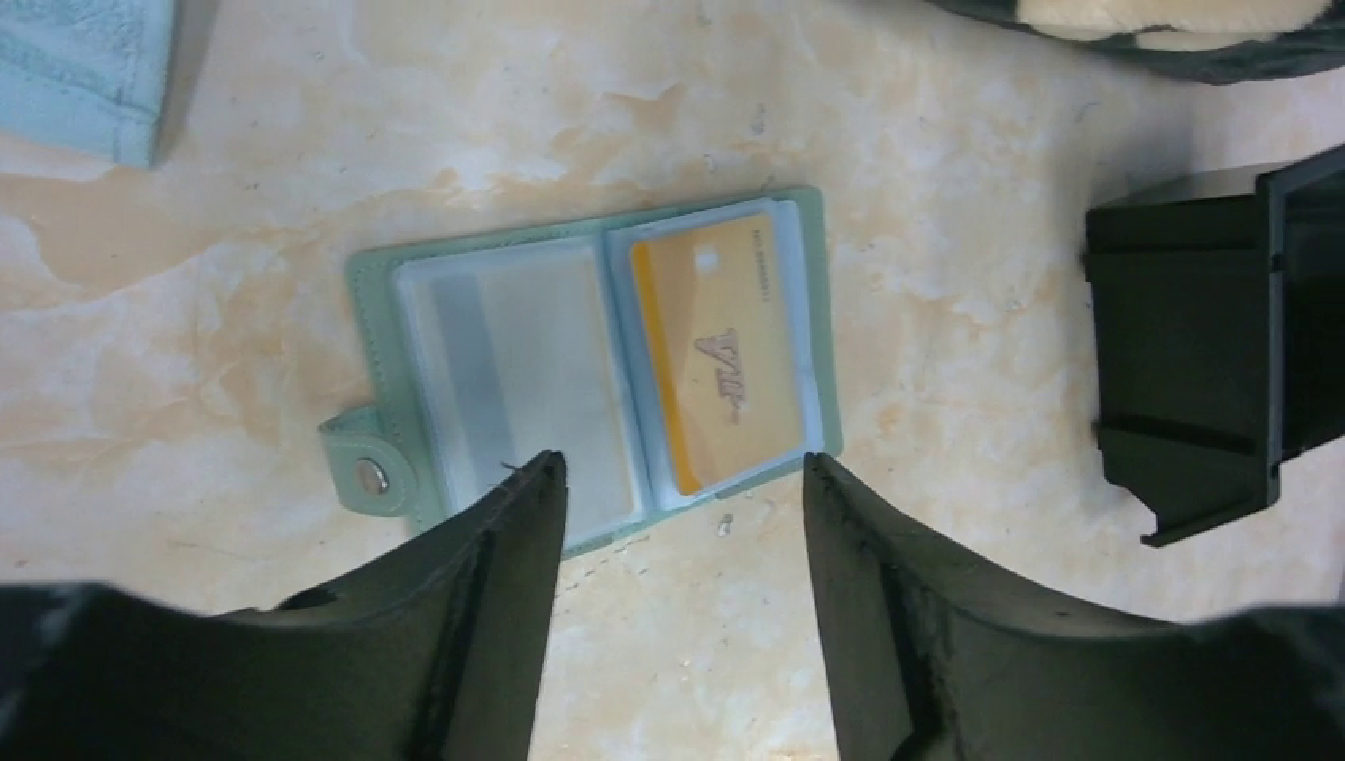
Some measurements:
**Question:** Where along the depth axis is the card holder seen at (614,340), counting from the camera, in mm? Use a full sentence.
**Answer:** The card holder seen at (614,340) sits 213 millimetres from the camera.

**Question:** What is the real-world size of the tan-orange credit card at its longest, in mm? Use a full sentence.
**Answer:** From one end to the other, the tan-orange credit card is roughly 86 millimetres.

